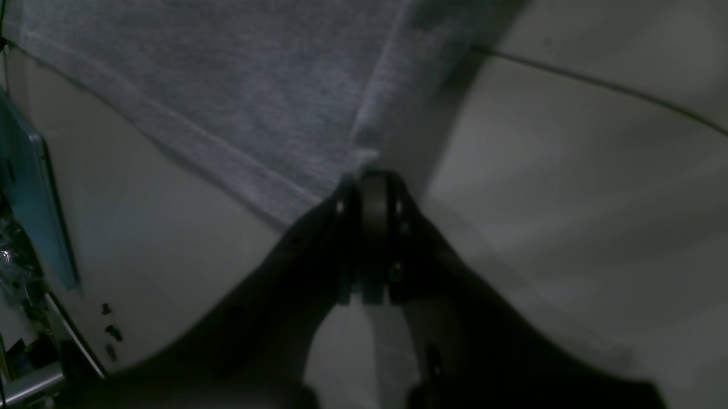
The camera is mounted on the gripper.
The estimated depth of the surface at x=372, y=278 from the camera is 9.2 centimeters.
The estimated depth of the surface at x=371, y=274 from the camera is 9.2 centimeters.
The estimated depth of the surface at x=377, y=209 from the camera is 8.9 centimeters.
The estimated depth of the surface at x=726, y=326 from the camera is 7.6 centimeters.
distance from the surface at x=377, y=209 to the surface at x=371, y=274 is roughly 2.0 centimeters
